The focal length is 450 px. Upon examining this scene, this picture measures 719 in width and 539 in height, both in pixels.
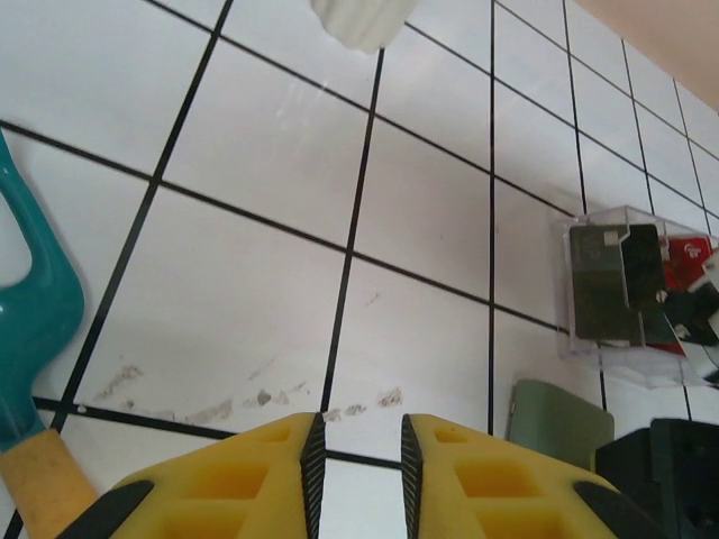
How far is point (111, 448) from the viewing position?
159mm

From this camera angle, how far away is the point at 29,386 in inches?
5.85

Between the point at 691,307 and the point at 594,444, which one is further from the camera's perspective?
the point at 594,444

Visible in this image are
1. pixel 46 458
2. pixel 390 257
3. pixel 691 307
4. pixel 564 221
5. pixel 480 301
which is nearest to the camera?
pixel 46 458

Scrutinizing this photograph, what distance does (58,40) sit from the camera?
0.651 feet

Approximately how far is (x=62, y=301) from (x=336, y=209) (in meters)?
0.133

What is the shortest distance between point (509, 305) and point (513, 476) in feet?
0.735

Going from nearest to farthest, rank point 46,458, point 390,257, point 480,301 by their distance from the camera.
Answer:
point 46,458, point 390,257, point 480,301

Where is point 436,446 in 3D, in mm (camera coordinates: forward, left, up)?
(74, -13, -29)

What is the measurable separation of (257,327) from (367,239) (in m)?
0.080

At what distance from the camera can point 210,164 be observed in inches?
8.44

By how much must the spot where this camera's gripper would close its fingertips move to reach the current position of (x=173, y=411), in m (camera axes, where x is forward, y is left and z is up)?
(0.078, 0.073, -0.020)

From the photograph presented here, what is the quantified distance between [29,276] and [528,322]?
0.858 feet

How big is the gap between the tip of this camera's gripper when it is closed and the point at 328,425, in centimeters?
11.2

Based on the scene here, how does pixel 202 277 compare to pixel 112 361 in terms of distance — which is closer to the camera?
pixel 112 361

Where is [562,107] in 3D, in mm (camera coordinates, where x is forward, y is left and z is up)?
(395, -184, 148)

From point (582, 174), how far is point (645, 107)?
0.194 meters

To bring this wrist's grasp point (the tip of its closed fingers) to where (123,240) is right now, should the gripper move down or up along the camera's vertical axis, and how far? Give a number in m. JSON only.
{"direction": "up", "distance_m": 0.047}

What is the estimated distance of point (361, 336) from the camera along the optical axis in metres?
0.223

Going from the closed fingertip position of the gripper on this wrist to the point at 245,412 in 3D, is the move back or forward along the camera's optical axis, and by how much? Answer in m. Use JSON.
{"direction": "forward", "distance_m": 0.091}

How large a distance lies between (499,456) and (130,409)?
14.5 centimetres

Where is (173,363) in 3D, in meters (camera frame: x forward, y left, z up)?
(0.178, 0.074, -0.037)

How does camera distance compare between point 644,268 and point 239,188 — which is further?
point 644,268

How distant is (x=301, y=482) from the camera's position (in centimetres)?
6.7

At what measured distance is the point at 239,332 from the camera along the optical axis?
19.4 centimetres

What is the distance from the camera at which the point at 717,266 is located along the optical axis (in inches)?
7.49

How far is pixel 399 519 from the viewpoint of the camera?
0.200 metres
